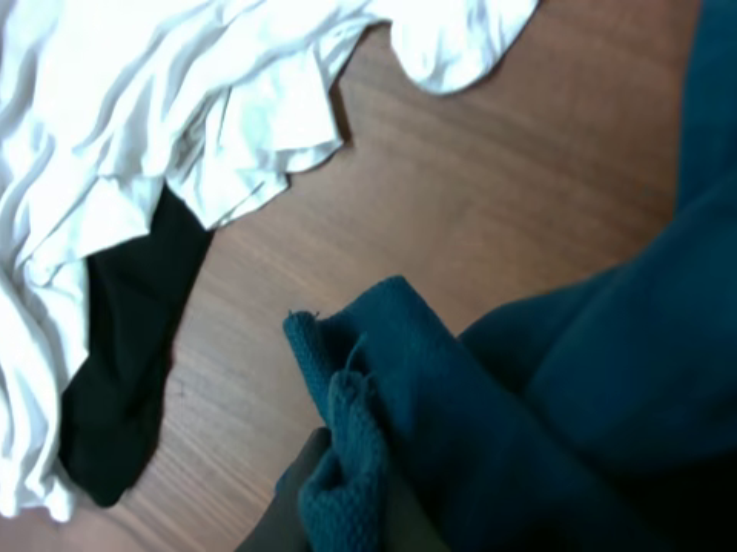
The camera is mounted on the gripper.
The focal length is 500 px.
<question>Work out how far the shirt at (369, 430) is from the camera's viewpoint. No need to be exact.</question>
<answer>3 inches.</answer>
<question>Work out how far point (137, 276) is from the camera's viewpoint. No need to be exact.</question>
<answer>12 inches.</answer>
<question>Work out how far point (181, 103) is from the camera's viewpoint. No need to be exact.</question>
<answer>11 inches.</answer>
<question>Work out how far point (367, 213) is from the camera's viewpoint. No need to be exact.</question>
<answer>11 inches.</answer>
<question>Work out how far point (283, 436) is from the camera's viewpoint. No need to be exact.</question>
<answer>13 inches.</answer>
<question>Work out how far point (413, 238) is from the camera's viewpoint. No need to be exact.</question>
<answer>11 inches.</answer>
